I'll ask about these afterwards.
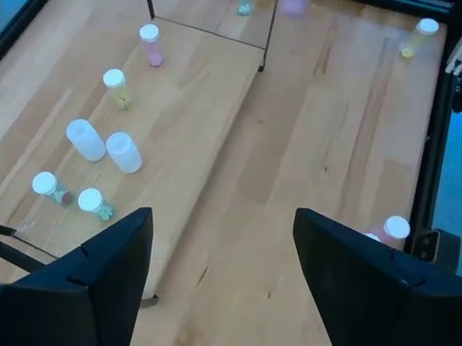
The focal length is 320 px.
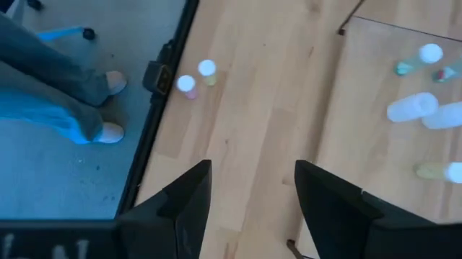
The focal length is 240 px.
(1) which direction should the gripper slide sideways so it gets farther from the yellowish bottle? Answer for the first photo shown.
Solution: right
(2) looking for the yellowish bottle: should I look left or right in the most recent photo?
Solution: right
